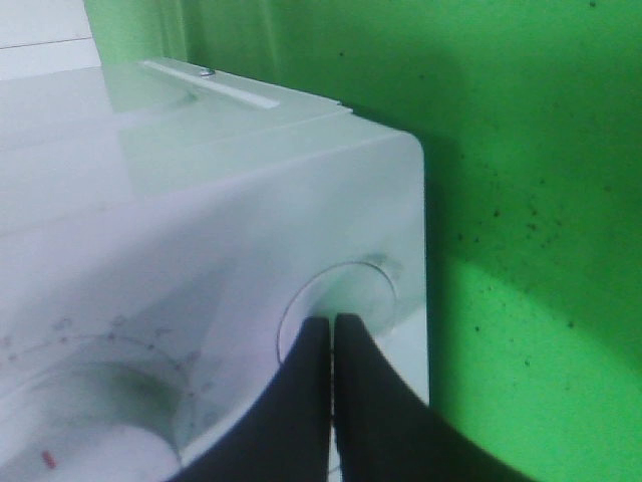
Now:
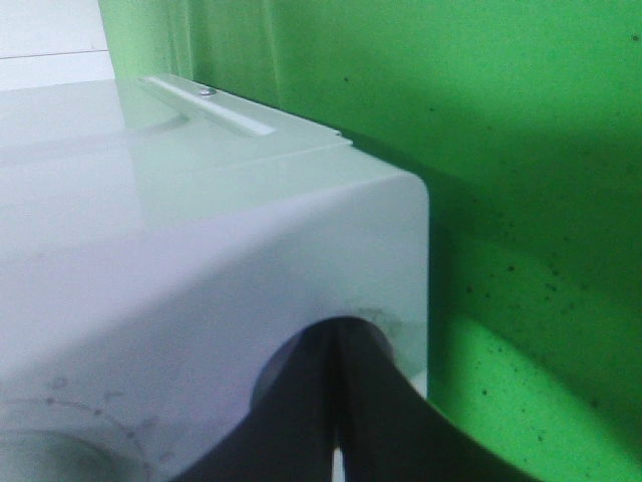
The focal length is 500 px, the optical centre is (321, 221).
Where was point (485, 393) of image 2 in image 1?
[477, 329]
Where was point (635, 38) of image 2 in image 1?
[592, 4]
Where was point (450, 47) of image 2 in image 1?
[437, 18]
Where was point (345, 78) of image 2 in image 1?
[340, 53]
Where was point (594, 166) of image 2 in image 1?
[564, 115]
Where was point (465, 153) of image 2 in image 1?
[454, 113]
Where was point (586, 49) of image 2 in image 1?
[554, 13]
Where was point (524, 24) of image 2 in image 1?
out of view
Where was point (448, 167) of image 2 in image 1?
[439, 127]
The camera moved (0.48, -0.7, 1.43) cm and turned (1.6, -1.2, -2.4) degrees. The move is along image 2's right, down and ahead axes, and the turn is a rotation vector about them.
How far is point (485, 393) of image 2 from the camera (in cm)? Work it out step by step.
Match in image 1: (477, 329)
Lens distortion: small
Without the rotation = (477, 329) rotated by (-1.6, 1.2, 2.4) degrees = (485, 351)
Shift in y = 351 - 393 = -42 px
Pixels from centre = 351 - 221 = 130 px
Depth = (focal length * move down - pixels from centre * move ahead) / shift = (500 * (-0.7) - 130 * 1.43) / (-42) = (-350 - 185.9) / (-42) = -535.9 / (-42) = 12.8 cm
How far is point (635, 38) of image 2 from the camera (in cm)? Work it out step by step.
Match in image 1: (592, 4)
Lens distortion: small
Without the rotation = (592, 4) rotated by (-1.6, 1.2, 2.4) degrees = (611, 30)
Shift in x = 611 - 635 = -24 px
Pixels from centre = 611 - 321 = 290 px
Depth = (focal length * move right - pixels from centre * move ahead) / shift = (500 * 0.48 - 290 * 1.43) / (-24) = (240 - 414.7) / (-24) = -174.7 / (-24) = 7.3 cm
